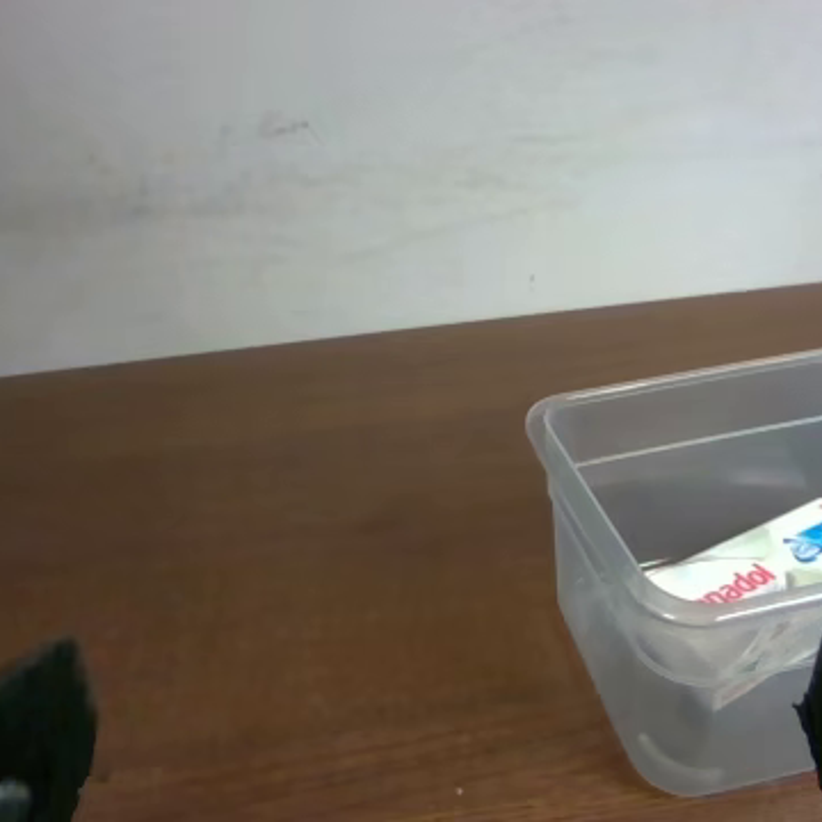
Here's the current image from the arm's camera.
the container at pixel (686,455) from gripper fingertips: 249 mm
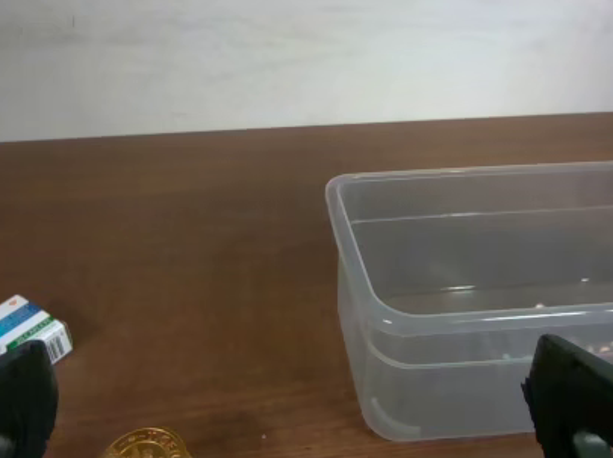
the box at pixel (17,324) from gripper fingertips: 273 mm
